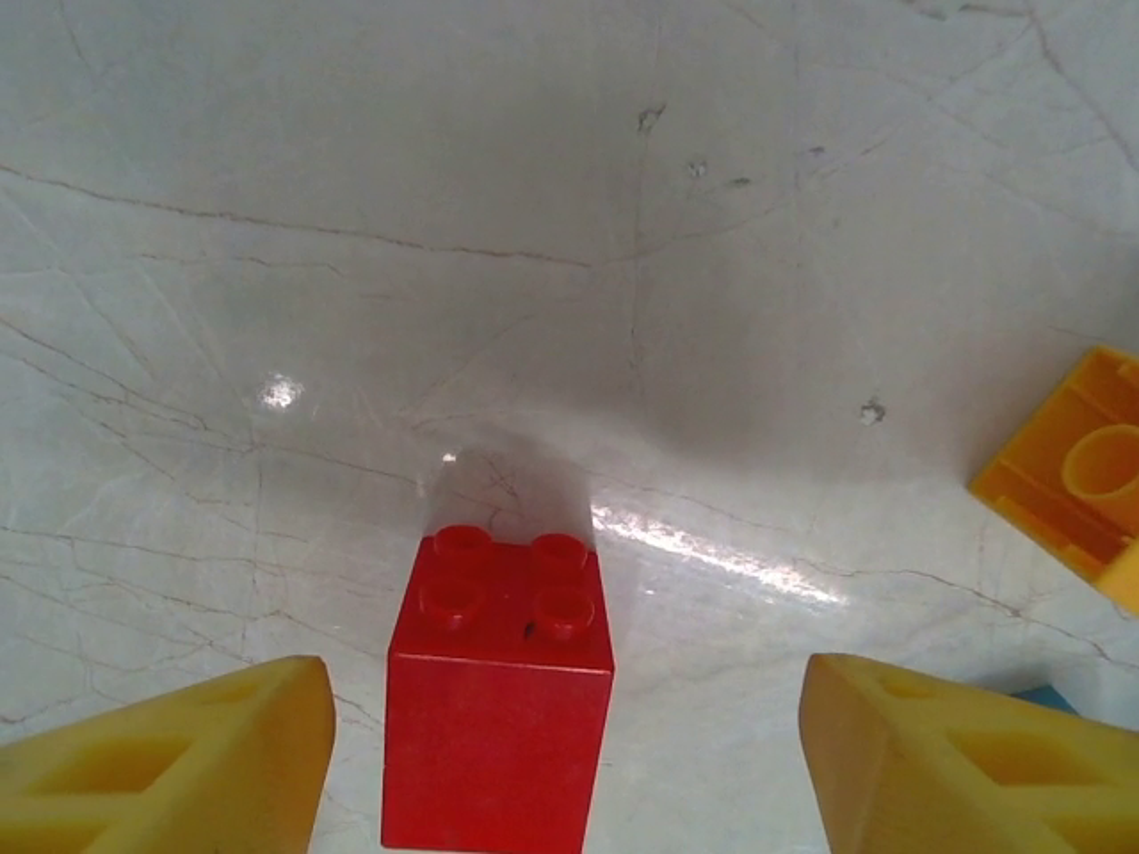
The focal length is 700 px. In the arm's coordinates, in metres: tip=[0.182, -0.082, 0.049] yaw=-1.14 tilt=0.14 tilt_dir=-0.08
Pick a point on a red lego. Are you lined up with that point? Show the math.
Red lego: pixel (500, 653)
Where the gripper would land: (563, 675)
Error right in the picture: about -0.008 m
Error up in the picture: about 0.004 m
Picture right, in the arm's axes = (cos(yaw), sin(yaw)) = (cos(-1.14), sin(-1.14)) = (0.418, -0.909)
Picture up, in the arm's axes = (-sin(yaw), cos(yaw)) = (0.909, 0.418)
Move = error right * picture right + error up * picture up = -0.008 * (0.418, -0.909) + 0.004 * (0.909, 0.418) = (0.000, 0.009) m
Goal = tip + move = (0.182, -0.082) + (0.000, 0.009) = (0.182, -0.073) m
Distance to move = sqrt(0.000^2 + 0.009^2) = 0.009 m
Lined up (within 0.02 m)? 0.009 < 0.02, so yes
